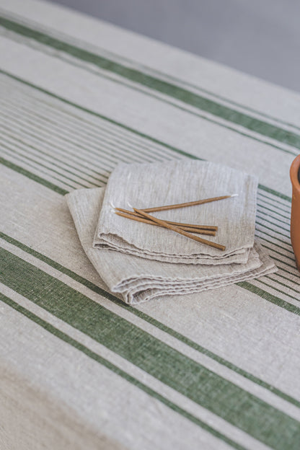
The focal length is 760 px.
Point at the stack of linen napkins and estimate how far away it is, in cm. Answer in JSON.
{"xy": [163, 247], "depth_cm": 96.1}
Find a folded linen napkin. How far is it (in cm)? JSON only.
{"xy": [153, 271], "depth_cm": 92.8}
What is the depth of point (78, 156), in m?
1.18
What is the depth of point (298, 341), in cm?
90.0
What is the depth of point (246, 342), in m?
0.89
